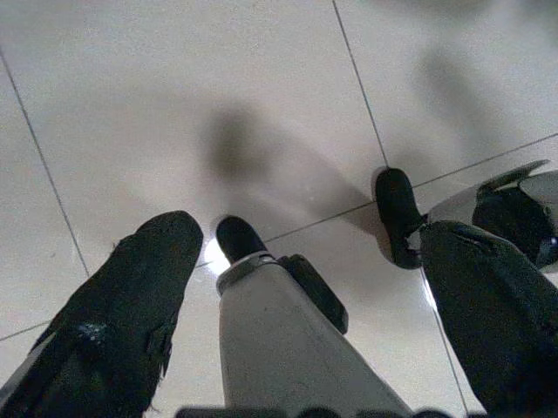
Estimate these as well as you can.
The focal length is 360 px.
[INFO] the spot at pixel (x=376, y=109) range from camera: 0.66 meters
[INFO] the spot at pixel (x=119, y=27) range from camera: 0.59 meters
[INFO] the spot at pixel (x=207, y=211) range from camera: 0.61 meters
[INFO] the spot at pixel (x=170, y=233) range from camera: 0.09 meters
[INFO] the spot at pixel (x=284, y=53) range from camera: 0.63 meters
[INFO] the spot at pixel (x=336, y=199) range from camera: 0.65 meters
